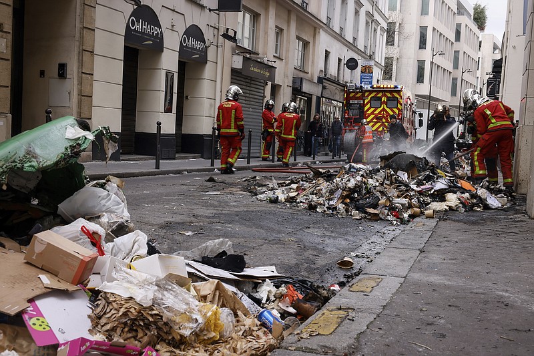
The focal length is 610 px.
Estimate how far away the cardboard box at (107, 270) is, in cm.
346.9
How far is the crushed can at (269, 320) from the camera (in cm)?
350.6
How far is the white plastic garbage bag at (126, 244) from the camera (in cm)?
404.7
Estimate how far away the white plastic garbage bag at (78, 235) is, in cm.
401.2
